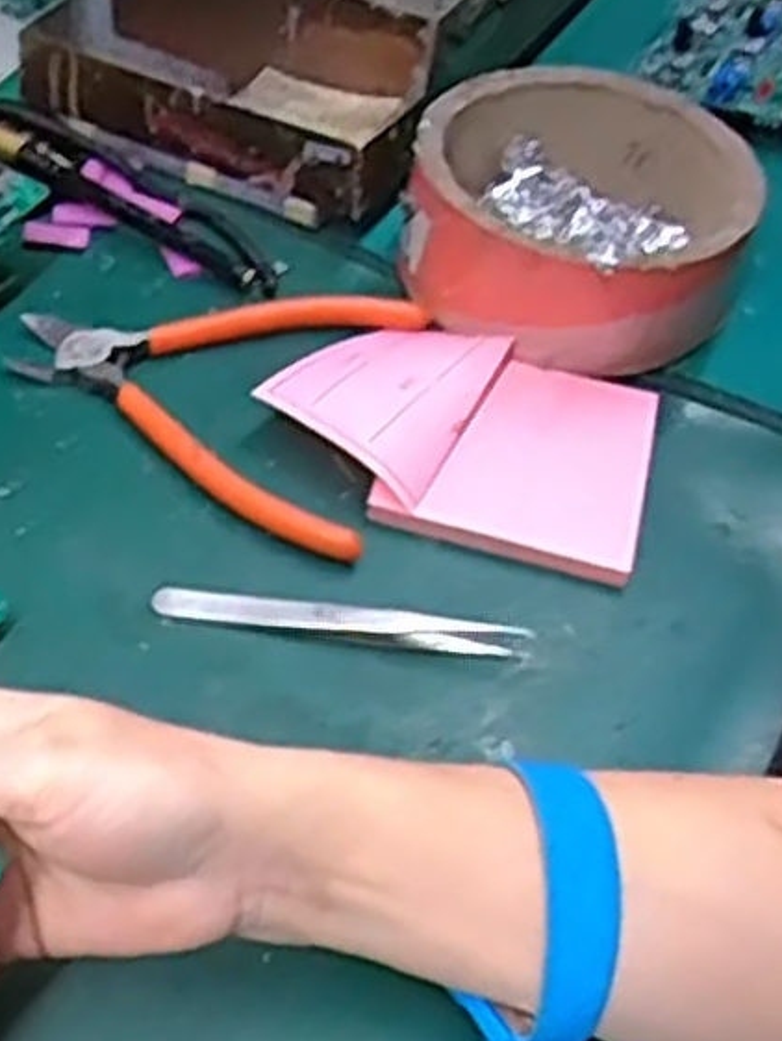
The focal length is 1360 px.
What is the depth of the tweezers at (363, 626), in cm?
42.0
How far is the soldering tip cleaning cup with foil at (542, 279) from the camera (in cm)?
51.1
